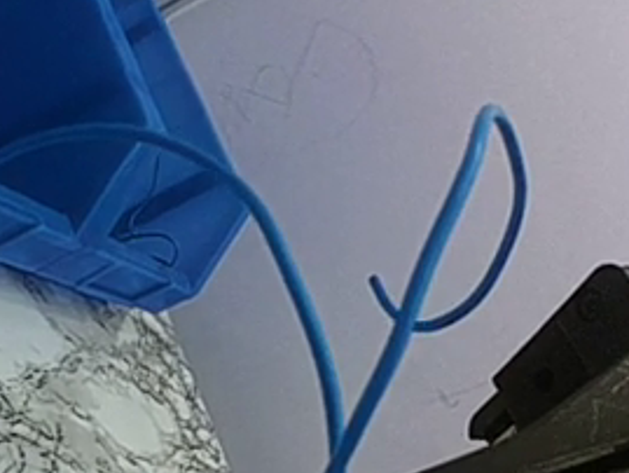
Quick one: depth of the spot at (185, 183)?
It's about 52.6 centimeters away.
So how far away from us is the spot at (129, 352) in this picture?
Approximately 51.0 centimeters.
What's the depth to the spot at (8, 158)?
Somewhere near 38.0 centimeters.
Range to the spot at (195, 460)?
I'd say 53.1 centimeters.
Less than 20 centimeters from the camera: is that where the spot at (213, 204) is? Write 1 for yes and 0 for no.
0
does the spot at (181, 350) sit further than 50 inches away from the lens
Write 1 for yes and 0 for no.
0
